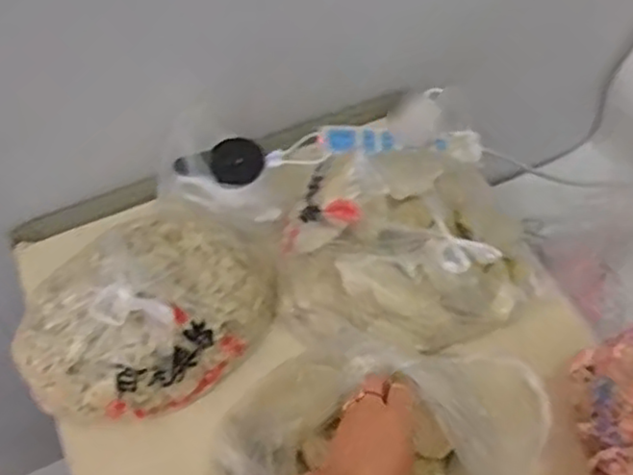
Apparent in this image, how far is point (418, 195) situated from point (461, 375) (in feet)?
0.612

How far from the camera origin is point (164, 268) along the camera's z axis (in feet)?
2.276

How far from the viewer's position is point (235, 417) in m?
0.659

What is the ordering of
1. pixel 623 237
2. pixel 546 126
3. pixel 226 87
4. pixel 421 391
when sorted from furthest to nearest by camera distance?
pixel 546 126 > pixel 623 237 > pixel 226 87 > pixel 421 391

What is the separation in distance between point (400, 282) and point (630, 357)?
0.206m

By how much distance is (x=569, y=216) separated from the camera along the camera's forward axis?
114.1cm

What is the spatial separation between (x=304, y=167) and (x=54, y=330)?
306mm

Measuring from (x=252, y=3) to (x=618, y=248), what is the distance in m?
0.700

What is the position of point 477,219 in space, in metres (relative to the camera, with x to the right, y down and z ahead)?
(0.175, -0.019, 0.769)

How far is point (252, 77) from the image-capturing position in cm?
88.4

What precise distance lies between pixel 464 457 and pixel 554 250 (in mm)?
581

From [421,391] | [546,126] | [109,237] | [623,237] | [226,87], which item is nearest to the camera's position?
[421,391]

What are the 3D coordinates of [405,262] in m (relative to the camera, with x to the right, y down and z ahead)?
(0.086, 0.025, 0.680)

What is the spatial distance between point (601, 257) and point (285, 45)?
0.617 metres

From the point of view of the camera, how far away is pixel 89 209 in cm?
84.8

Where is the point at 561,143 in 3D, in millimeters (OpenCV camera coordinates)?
(439, -169, 1281)

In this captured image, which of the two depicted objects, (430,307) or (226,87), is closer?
(430,307)

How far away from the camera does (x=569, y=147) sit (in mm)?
1288

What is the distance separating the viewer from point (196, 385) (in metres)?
0.689

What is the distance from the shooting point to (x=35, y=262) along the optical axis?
83.0cm

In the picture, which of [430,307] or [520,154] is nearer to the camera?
[430,307]

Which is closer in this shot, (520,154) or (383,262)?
(383,262)

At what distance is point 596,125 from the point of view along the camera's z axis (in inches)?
49.09
